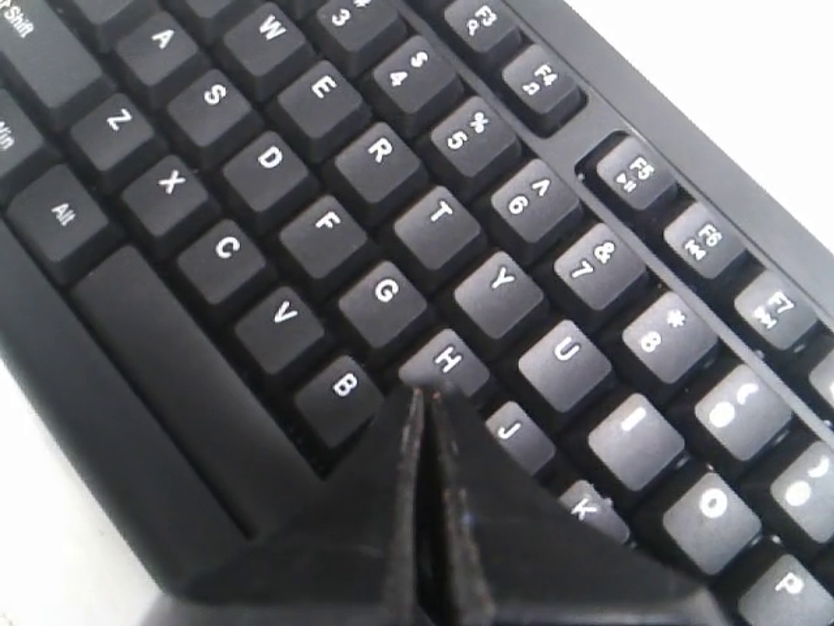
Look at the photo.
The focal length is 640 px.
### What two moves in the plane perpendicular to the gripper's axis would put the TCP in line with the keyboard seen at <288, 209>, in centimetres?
2.8 centimetres to the left / 4.1 centimetres up

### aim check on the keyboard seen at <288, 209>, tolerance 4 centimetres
no

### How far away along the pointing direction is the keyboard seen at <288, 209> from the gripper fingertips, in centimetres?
3.3 centimetres

